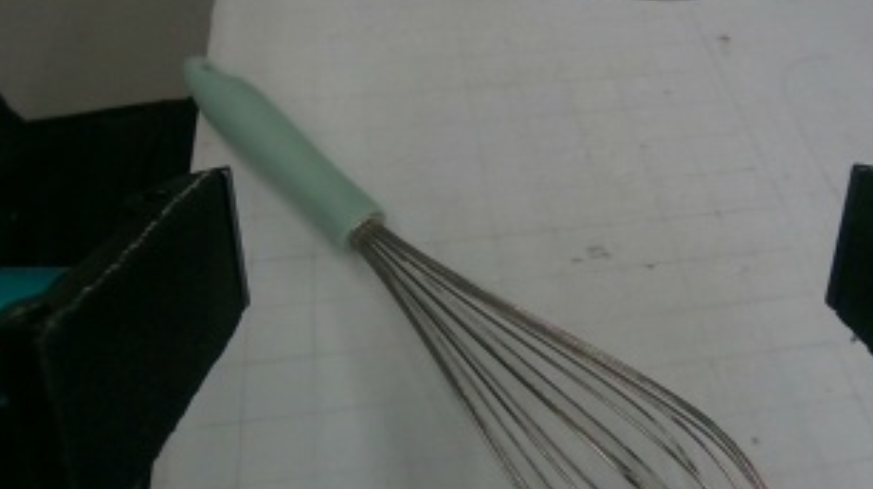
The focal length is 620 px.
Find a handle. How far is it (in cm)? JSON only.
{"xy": [280, 149], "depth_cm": 24.4}
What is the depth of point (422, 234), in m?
0.245
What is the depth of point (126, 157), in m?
0.405
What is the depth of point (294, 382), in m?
0.211
